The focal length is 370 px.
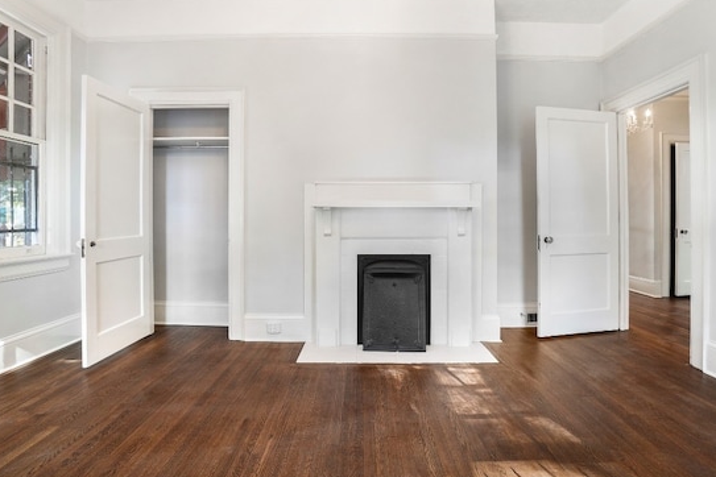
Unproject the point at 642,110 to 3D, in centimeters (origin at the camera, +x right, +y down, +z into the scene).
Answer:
(381, -172, 484)

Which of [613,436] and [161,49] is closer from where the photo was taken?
[613,436]

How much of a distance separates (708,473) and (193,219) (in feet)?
13.3

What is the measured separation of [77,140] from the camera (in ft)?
10.6

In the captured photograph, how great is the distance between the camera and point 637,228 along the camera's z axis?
16.8ft

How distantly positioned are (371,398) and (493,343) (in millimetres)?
1450

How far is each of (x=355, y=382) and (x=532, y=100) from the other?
125 inches

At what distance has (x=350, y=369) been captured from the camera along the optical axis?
2677 mm

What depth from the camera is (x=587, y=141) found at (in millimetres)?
3406

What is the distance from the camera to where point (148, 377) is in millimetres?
2547

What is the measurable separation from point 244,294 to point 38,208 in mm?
1744

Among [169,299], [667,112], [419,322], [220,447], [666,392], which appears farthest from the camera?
[667,112]

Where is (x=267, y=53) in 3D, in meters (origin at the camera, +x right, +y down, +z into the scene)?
(-0.81, -1.65, 3.25)

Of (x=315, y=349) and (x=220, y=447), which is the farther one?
(x=315, y=349)

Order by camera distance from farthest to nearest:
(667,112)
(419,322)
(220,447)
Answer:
(667,112) > (419,322) > (220,447)

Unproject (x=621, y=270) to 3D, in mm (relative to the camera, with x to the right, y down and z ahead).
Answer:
(2540, 308, 3524)

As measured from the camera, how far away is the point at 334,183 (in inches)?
124

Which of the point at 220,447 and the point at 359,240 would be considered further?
the point at 359,240

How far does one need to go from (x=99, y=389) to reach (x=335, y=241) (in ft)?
6.14

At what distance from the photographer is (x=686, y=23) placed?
8.75 feet

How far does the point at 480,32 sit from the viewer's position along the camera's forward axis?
125 inches

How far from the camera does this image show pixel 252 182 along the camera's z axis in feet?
10.8

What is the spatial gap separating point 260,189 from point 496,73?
2.44 metres
